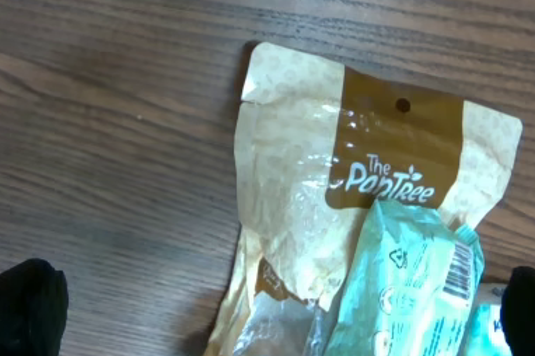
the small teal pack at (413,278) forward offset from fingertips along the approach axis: 8.0 centimeters
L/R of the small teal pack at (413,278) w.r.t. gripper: Right
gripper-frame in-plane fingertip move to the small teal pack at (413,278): Right by 5.9 centimeters; down by 7.6 centimeters
